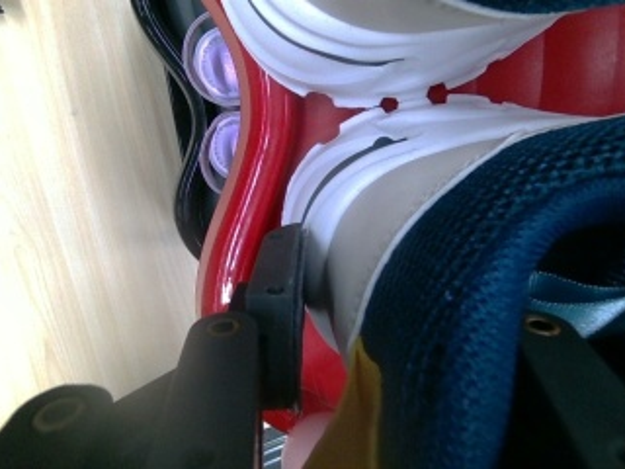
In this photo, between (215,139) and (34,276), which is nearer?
(215,139)

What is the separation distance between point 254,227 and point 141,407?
8.1 cm

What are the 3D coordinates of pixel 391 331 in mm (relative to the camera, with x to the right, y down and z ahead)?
(13, 16, 71)

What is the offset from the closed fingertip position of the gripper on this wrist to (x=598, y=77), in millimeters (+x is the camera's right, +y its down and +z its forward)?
(72, -52, 8)

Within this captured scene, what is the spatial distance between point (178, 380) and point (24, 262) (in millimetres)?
424

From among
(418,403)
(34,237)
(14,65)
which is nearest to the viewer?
(418,403)

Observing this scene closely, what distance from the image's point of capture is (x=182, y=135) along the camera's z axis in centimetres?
41.6

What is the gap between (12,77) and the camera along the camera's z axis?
0.368 metres

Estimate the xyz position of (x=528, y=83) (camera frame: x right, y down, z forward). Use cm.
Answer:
(5.4, -3.8, 10.5)

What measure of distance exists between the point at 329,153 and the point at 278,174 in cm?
1.7

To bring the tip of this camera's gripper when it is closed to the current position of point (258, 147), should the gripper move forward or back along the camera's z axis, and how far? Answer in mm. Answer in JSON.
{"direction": "forward", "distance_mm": 24}

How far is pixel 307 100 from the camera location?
0.123 metres

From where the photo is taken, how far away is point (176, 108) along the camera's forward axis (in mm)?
408

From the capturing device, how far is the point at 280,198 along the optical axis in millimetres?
134

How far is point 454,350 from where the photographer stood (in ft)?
0.198

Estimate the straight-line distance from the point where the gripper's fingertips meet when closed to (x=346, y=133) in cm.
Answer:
3.7

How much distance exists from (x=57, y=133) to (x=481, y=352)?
43.0 cm

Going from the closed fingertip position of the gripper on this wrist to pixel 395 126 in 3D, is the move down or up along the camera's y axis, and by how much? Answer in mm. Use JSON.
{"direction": "up", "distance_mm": 36}

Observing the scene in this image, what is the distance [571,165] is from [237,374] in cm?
6.2

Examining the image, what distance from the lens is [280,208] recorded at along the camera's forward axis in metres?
0.135

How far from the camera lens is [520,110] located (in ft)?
0.357

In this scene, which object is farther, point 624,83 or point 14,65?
point 14,65

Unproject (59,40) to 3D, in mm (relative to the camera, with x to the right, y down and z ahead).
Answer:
(-222, -171, 373)

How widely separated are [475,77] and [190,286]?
39.9 cm

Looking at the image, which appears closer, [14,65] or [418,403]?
[418,403]

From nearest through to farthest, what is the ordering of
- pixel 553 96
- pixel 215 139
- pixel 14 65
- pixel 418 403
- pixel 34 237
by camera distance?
pixel 418 403 → pixel 553 96 → pixel 215 139 → pixel 14 65 → pixel 34 237

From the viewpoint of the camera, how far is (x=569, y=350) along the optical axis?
0.065 metres
